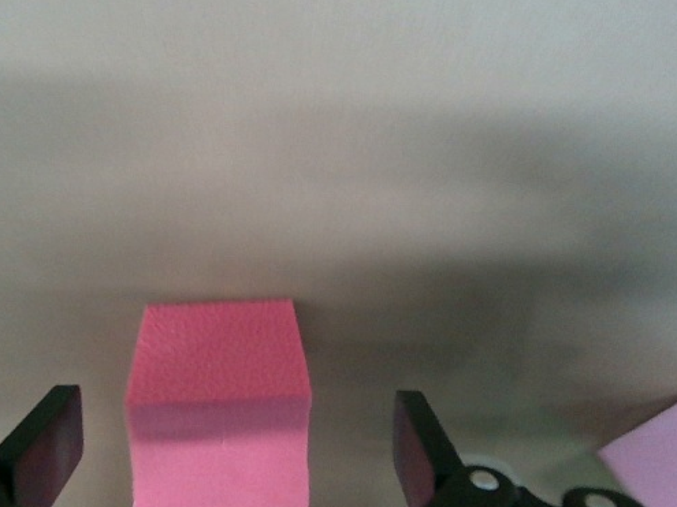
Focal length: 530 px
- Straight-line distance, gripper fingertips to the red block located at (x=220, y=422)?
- About 0.7 cm straight-line.
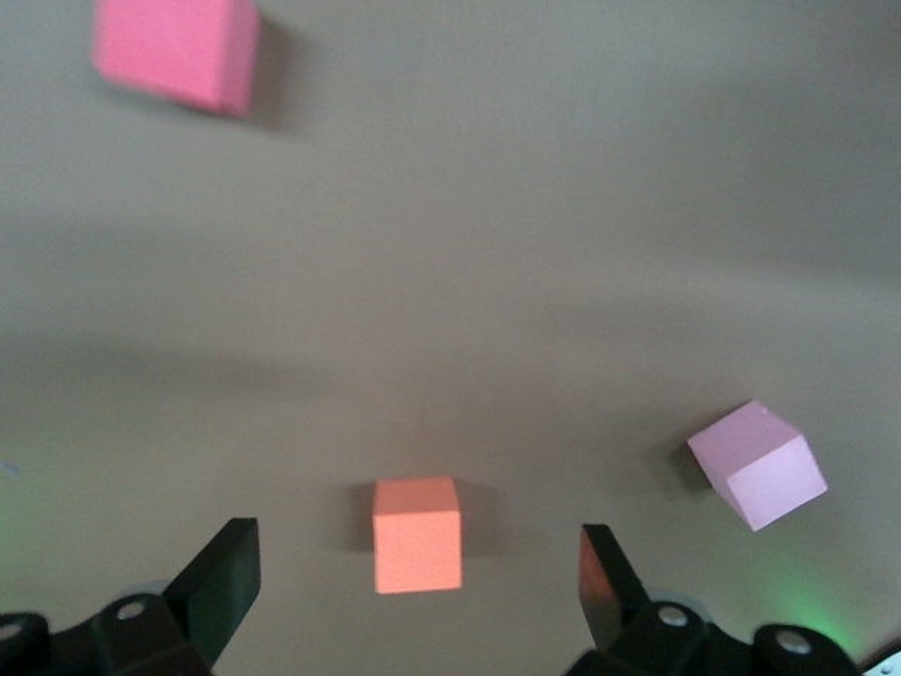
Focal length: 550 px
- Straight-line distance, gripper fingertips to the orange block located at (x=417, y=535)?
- About 23.2 cm straight-line.
